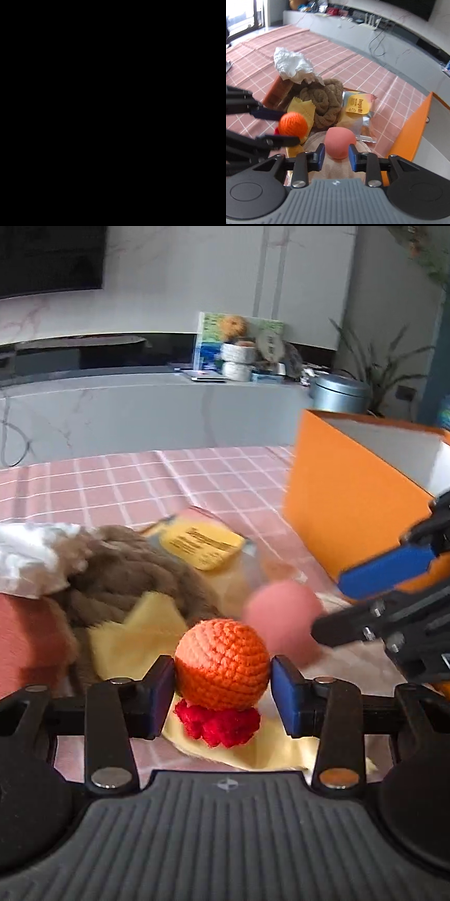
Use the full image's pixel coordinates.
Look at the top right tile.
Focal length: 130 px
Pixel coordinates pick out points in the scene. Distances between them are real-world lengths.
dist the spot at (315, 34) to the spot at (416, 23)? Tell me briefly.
About 122.0 cm.

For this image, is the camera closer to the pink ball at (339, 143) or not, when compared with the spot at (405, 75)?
Yes.

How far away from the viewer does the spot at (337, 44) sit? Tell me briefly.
50.3 cm from the camera.

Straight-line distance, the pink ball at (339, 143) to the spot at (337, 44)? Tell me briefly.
Roughly 46.1 cm.

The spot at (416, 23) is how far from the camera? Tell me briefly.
97.3 cm.

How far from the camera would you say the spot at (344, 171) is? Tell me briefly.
19.1 cm, roughly.

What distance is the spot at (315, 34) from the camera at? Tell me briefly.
That's 56.2 cm.

